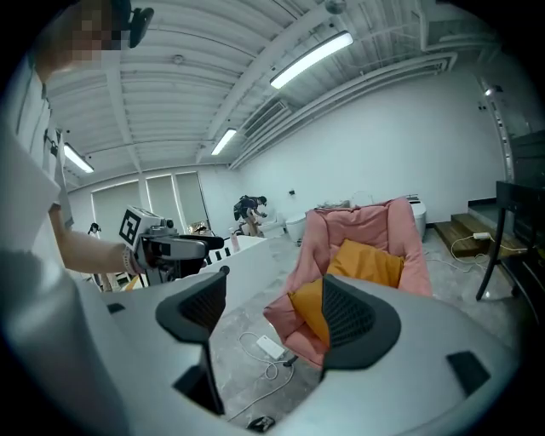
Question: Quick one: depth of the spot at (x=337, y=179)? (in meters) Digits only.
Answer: 2.323

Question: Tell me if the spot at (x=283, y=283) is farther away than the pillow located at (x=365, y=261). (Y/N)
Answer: Y

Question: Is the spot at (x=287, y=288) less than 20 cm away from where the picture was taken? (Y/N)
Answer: N

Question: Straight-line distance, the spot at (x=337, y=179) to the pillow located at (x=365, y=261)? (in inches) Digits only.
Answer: 86.8

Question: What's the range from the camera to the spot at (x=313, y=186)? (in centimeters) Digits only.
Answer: 274.0

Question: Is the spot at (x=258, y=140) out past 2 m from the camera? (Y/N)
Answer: Y

